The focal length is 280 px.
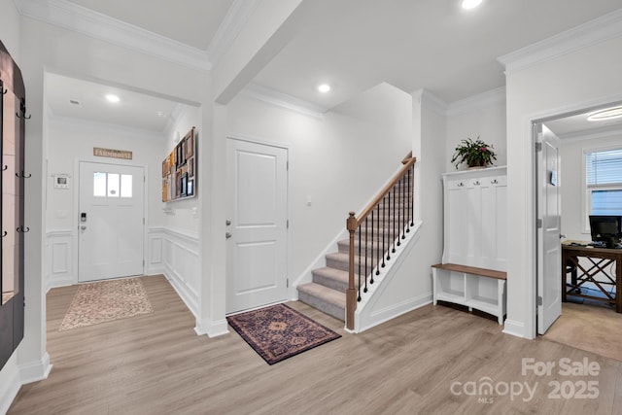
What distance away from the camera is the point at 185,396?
71.2 inches

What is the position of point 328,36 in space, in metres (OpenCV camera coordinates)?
(0.15, -1.47, 2.38)

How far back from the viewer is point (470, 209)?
3.53 meters

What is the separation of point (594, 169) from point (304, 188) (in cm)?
482

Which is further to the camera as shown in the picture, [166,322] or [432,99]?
[432,99]

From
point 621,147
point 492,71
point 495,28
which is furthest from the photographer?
point 621,147

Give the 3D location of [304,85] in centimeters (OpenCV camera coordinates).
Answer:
(-8, -145, 329)

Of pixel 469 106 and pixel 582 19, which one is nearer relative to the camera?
pixel 582 19

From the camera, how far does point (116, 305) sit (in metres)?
3.50

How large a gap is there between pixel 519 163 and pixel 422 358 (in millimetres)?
2044

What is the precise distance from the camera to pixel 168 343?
8.27ft

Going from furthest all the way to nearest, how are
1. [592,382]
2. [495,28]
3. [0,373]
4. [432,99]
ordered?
[432,99], [495,28], [592,382], [0,373]

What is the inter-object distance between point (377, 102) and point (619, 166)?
12.9 feet

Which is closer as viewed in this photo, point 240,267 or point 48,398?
point 48,398

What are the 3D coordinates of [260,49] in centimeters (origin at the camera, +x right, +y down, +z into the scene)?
(-34, -108, 188)

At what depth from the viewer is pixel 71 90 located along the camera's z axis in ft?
11.7

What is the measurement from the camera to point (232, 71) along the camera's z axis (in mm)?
2285

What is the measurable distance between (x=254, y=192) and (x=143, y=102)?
2.16 meters

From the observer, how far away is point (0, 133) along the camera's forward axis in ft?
4.82

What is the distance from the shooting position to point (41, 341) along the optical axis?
1968 millimetres

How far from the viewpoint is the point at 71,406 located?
5.59 ft

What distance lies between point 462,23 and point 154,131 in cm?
512

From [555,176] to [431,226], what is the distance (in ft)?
4.49
